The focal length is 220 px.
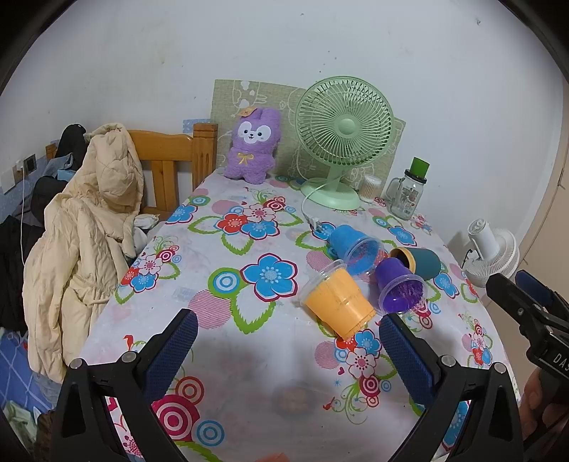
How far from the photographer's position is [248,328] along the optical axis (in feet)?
0.809

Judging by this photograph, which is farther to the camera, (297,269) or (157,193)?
(157,193)

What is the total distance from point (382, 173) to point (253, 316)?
24.60 inches

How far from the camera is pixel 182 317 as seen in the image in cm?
9.6

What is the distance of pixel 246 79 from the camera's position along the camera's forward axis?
48.6 centimetres

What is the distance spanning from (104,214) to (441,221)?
1190mm

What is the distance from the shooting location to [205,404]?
0.536ft

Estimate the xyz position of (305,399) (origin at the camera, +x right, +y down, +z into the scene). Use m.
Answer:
(0.019, 0.158, 0.187)

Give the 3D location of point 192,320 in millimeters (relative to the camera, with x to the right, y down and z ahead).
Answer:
(-49, 38, 103)

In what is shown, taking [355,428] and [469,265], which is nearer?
[355,428]

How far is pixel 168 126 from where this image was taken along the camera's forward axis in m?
0.559

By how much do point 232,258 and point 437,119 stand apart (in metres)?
0.761

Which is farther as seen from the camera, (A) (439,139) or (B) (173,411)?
(A) (439,139)

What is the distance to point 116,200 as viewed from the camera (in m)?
0.502

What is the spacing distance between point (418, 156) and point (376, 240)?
1.676 ft

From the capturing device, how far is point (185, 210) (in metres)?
0.421

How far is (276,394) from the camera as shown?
18.8 centimetres

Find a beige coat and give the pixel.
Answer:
(89, 227)
